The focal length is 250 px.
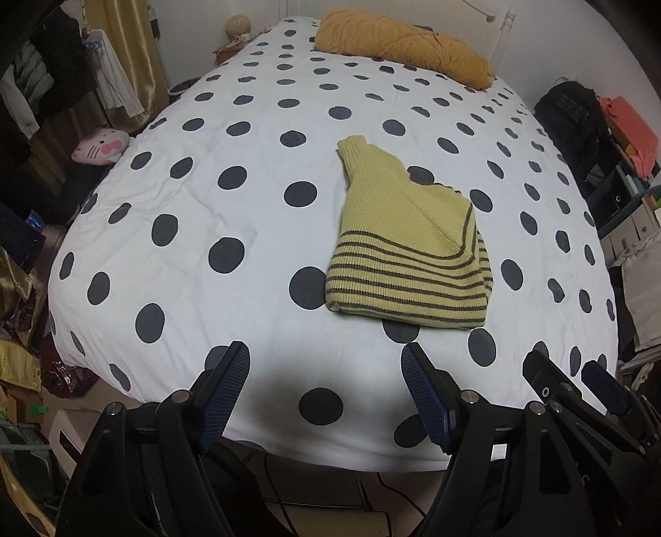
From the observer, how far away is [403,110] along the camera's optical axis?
584 mm

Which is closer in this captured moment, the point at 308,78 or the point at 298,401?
the point at 298,401

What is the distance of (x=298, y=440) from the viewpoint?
1.044ft

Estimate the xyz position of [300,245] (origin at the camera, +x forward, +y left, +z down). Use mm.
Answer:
(400, 39, -51)

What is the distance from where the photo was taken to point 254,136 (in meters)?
0.510

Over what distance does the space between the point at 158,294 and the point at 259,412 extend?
0.820 ft

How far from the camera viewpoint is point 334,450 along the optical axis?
0.322m

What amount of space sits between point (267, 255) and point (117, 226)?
1.156 ft

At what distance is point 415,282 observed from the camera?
0.341 metres

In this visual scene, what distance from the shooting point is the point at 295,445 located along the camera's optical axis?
0.320 m

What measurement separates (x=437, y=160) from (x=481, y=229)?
197mm

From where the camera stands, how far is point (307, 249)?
39.8 cm

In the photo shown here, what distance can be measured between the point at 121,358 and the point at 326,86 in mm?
871

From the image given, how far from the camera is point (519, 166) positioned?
1.784 ft

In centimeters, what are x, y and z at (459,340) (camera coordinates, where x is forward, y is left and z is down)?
(34.5, -20.6, 9.7)

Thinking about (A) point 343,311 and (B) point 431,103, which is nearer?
(A) point 343,311

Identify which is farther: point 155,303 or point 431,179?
point 431,179
